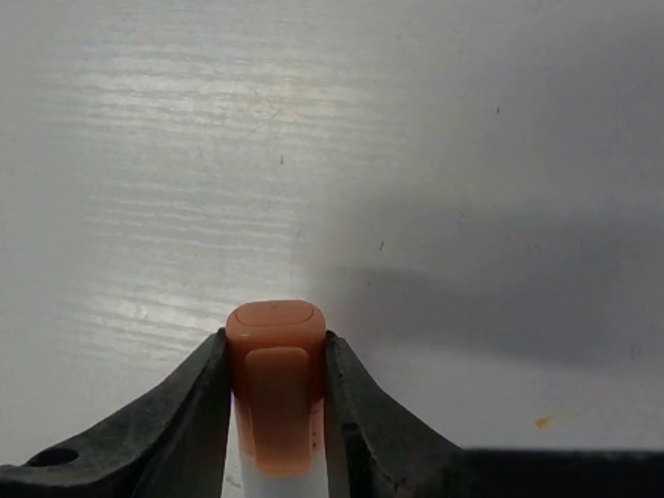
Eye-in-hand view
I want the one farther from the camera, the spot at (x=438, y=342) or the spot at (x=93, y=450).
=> In terms of distance to the camera, between the spot at (x=438, y=342) and the spot at (x=93, y=450) the larger belongs to the spot at (x=438, y=342).
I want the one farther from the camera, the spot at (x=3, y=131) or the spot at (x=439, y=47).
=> In terms of distance to the camera, between the spot at (x=3, y=131) and the spot at (x=439, y=47) the larger belongs to the spot at (x=3, y=131).
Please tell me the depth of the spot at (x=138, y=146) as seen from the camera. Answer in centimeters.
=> In camera coordinates, the spot at (x=138, y=146) has a depth of 18.0 centimeters.
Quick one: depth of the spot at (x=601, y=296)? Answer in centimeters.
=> The z-distance from the camera to the spot at (x=601, y=296) is 17.0 centimeters.
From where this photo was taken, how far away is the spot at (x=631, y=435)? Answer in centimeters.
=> From the look of it, the spot at (x=631, y=435) is 17.8 centimeters from the camera.
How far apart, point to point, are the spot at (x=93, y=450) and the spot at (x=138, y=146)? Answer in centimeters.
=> As the crow flies, the spot at (x=93, y=450) to the spot at (x=138, y=146) is 12.4 centimeters.
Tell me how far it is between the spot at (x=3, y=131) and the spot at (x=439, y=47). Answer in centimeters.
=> The real-world distance between the spot at (x=3, y=131) and the spot at (x=439, y=47) is approximately 13.8 centimeters.
